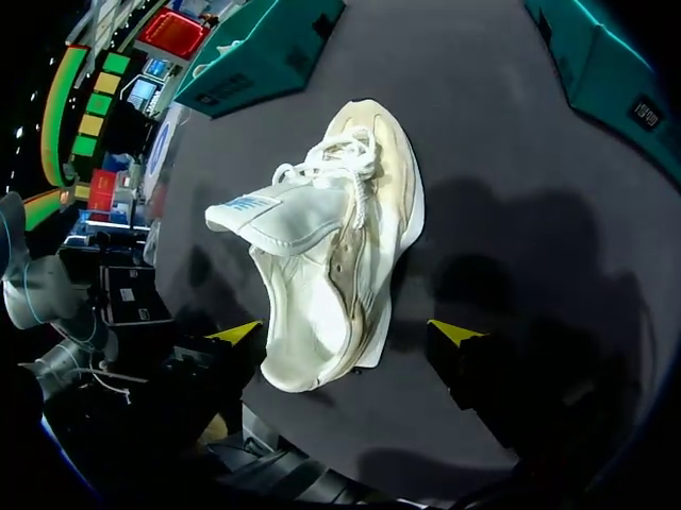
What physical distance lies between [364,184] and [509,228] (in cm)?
14.5

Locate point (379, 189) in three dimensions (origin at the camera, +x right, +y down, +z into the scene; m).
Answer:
(0.027, -0.043, 0.175)

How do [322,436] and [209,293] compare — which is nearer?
[322,436]

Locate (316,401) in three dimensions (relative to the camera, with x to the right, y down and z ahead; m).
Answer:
(-0.041, 0.224, 0.264)

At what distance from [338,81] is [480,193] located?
262mm

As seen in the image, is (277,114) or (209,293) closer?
(277,114)

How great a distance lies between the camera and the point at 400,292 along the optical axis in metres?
0.224

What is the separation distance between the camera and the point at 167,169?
9.055ft

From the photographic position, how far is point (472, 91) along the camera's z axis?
189 mm

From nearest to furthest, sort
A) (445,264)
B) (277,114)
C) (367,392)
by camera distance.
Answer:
(445,264) < (367,392) < (277,114)

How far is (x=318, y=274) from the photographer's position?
0.195 meters

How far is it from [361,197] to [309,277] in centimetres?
8.9

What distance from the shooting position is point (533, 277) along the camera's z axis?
6.21 inches

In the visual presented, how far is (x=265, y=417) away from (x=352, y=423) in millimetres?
200

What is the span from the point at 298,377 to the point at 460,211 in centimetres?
20.6

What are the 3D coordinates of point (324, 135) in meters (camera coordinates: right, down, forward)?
(-0.029, -0.149, 0.284)

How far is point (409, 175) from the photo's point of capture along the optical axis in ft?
0.591

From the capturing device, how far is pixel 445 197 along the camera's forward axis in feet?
0.680

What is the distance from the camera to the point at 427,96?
21.7 cm

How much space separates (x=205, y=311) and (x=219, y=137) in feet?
1.338

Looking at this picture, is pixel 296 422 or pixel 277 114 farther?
pixel 277 114

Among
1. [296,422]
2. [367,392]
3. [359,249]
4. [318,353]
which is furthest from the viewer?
[296,422]

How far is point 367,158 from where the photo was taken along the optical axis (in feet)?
0.521
